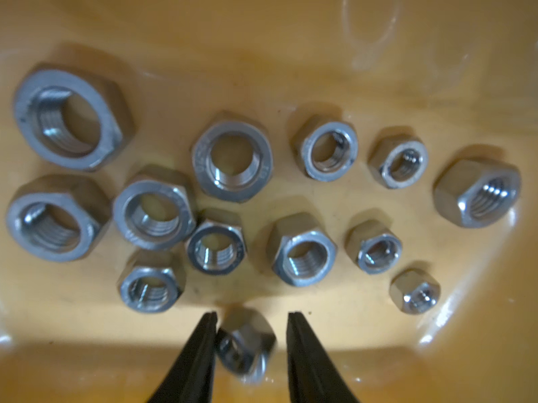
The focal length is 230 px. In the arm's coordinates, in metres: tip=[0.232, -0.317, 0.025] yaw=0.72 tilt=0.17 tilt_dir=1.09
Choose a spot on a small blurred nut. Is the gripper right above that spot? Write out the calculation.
Small blurred nut: at (244, 344)
Spot straight below the gripper: (255, 319)
Error right in the image ≈ -0.005 m
Error up in the image ≈ -0.005 m
Image right, in the arm's axes = (cos(yaw), sin(yaw)) = (cos(0.72), sin(0.72)) = (0.752, 0.659)
Image up, in the arm's axes = (-sin(yaw), cos(yaw)) = (-0.659, 0.752)
Move = error right * image right + error up * image up = -0.005 * (0.752, 0.659) + (-0.005) * (-0.659, 0.752) = (0.000, -0.007) m
Target = tip + move = (0.232, -0.317) + (0.000, -0.007) = (0.232, -0.324) m
Distance to move = sqrt(0.000^2 + (-0.007)^2) = 0.007 m
Lined up (within 0.02 m)? 0.007 < 0.02, so yes
